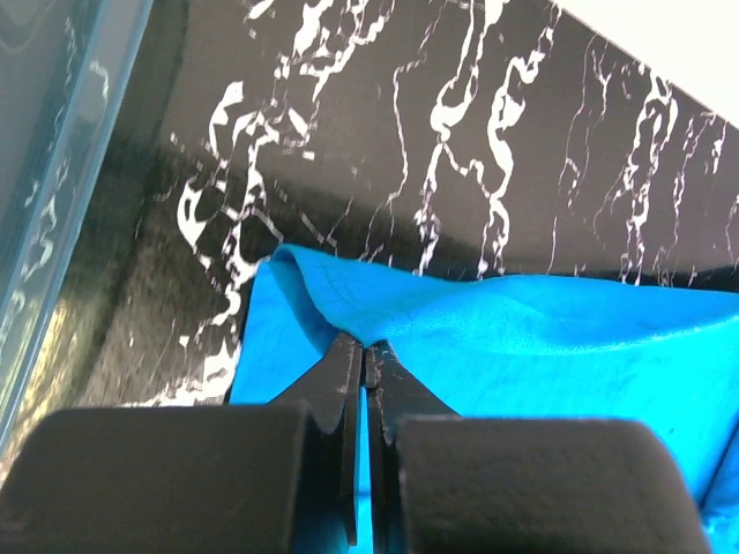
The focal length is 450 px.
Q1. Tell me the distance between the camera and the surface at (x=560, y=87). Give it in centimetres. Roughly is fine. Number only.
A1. 29

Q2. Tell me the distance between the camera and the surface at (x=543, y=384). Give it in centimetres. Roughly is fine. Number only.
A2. 30

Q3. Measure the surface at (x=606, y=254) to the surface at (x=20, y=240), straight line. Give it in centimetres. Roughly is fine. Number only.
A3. 34

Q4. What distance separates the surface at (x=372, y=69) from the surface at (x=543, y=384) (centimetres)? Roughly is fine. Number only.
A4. 22

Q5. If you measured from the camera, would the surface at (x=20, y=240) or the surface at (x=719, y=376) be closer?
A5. surface at (x=20, y=240)

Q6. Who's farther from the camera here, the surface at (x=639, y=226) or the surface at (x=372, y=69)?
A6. surface at (x=639, y=226)

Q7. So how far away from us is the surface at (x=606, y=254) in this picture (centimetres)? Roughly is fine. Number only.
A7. 32

